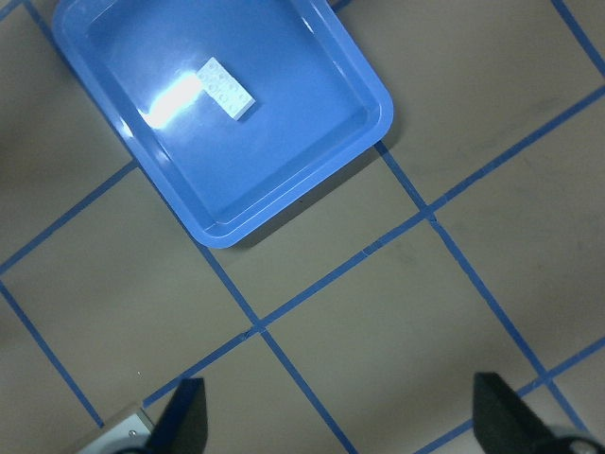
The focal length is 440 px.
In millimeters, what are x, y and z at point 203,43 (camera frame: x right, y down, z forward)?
(-116, -211, 506)

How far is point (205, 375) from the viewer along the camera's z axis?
0.545m

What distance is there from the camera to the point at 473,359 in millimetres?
512

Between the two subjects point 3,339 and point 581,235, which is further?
point 3,339

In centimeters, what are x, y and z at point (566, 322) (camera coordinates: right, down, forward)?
(29.7, 10.8, 49.7)

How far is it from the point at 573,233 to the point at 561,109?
13.6 centimetres

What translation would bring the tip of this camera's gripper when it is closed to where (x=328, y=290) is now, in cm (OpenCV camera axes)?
(1.7, 1.8, 36.0)

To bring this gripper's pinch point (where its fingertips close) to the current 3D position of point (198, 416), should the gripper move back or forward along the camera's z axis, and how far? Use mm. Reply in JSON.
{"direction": "back", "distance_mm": 23}

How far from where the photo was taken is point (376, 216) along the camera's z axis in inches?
19.93

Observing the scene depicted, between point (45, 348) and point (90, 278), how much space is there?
0.372ft

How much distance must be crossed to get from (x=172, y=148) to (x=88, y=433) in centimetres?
38.3

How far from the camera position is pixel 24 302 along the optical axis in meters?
0.559

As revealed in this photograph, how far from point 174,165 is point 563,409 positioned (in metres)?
0.537

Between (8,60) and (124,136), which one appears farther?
(8,60)

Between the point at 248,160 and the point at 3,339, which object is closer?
the point at 248,160

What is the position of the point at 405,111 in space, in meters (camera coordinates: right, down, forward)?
(0.112, -0.130, 0.492)

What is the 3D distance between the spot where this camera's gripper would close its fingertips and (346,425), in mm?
419

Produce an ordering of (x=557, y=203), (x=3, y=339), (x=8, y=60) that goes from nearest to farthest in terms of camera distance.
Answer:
(x=557, y=203) < (x=8, y=60) < (x=3, y=339)

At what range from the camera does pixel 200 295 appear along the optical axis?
1.757ft

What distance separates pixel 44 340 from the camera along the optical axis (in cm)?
56.1

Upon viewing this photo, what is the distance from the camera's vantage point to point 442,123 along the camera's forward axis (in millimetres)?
489

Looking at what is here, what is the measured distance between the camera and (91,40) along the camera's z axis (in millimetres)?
517

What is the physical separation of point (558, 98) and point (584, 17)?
8.8 centimetres

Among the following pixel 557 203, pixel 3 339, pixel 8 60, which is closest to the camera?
pixel 557 203

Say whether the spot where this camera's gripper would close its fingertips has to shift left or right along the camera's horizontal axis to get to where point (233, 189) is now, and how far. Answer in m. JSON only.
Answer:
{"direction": "left", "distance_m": 0.096}

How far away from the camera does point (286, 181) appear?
51.0 cm

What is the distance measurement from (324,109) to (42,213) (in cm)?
37.1
